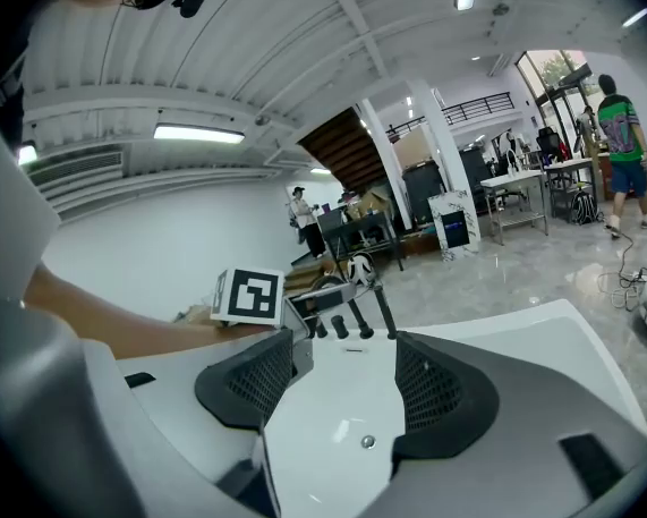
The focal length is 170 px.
Prompt: Which of the spot at (236, 317) and the spot at (356, 127) is the camera farther from?
Response: spot at (356, 127)

Prompt: camera distance: the spot at (211, 172) less than the spot at (307, 171)?
Response: yes

Prompt: Report the depth value at the spot at (277, 203). [feet] Roughly is fine. Digits only.
Response: 14

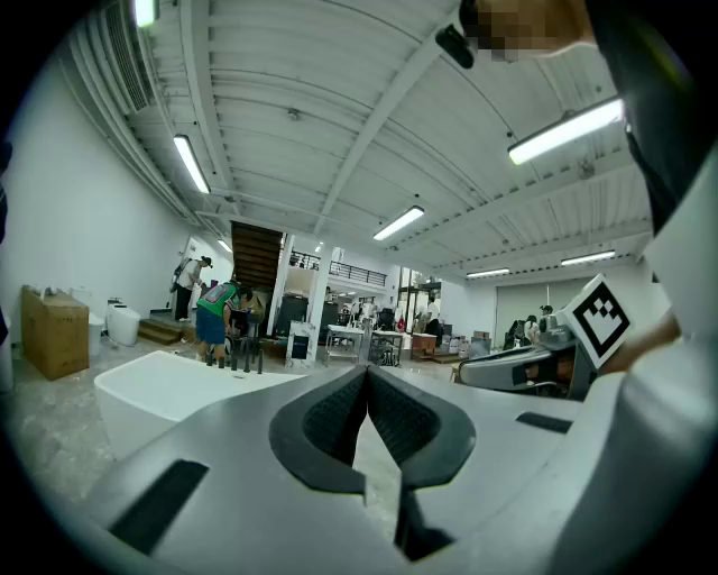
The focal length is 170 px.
Prompt: Which of the spot at (473, 179) and the spot at (274, 265) is the camera farther from?
Response: spot at (274, 265)

Prompt: camera distance: the spot at (338, 346) less than the spot at (329, 202)?
Response: no

Prompt: Report the depth value at the spot at (448, 221). [feet] Roughly is fine. Digits only.
Response: 9

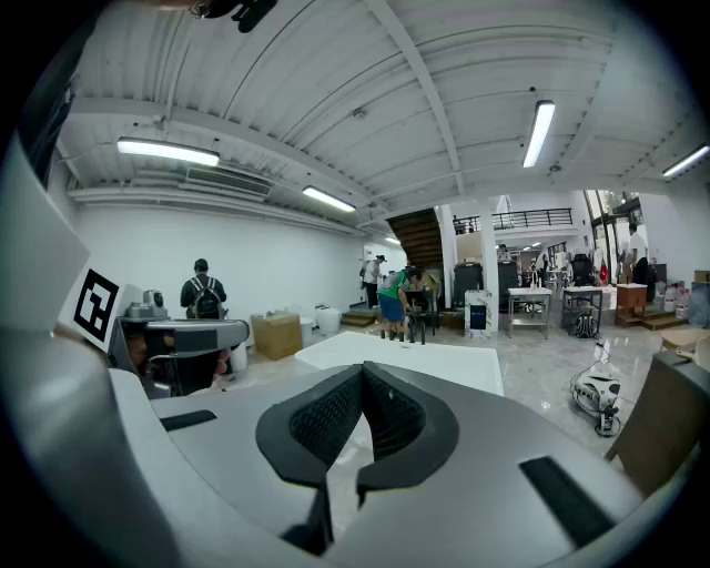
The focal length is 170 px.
Prompt: Which of the spot at (287, 285) and the spot at (344, 302) is the camera farther from?
Response: spot at (344, 302)

Prompt: camera distance: the spot at (221, 383) less than the spot at (464, 305)?
Response: yes

Prompt: Report the depth value at the tub seen at (328, 321). [feet] Roughly is fine. Digits only.
Response: 12

